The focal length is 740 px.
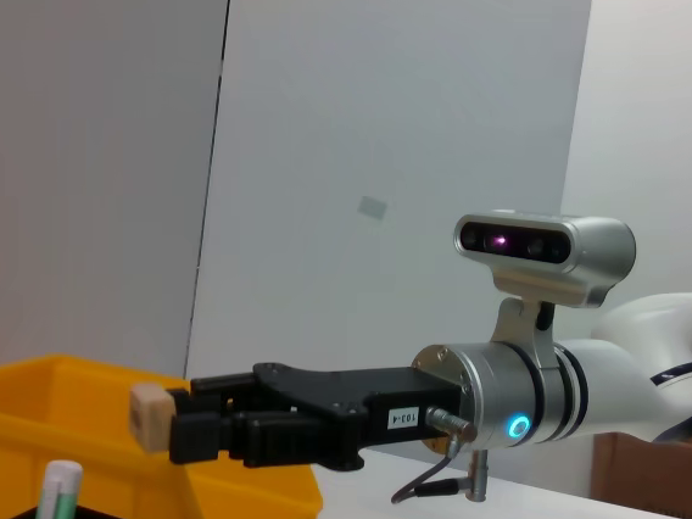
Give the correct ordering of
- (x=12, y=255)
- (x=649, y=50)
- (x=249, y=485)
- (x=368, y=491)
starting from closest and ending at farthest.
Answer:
(x=249, y=485) → (x=12, y=255) → (x=368, y=491) → (x=649, y=50)

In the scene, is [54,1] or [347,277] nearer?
[54,1]

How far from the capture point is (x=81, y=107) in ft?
2.079

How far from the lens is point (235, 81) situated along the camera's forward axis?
0.866 metres

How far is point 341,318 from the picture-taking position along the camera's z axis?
0.840 meters

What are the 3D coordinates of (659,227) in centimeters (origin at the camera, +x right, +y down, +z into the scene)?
(104.8, -10.8, 249.6)

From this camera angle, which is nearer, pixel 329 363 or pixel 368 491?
pixel 368 491

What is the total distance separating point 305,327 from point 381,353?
94mm

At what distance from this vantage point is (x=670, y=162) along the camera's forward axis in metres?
2.472

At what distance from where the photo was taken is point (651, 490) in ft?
7.689

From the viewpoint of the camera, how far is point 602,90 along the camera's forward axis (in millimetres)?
2501

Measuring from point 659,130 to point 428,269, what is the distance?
6.403 ft

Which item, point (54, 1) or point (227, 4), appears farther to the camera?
point (227, 4)

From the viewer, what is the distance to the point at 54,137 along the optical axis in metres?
0.607

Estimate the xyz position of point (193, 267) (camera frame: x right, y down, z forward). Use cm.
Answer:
(-17.8, 0.9, 86.8)

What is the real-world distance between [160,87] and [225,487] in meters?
0.426

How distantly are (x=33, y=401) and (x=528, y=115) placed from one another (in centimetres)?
55.2

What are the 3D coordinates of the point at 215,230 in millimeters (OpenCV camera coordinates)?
(-154, -34, 875)

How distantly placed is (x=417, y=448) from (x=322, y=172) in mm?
327

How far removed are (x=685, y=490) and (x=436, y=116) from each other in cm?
198.6

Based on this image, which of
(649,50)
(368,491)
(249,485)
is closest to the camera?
(249,485)

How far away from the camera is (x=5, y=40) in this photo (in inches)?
21.40

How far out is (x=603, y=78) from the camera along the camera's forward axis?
8.201ft
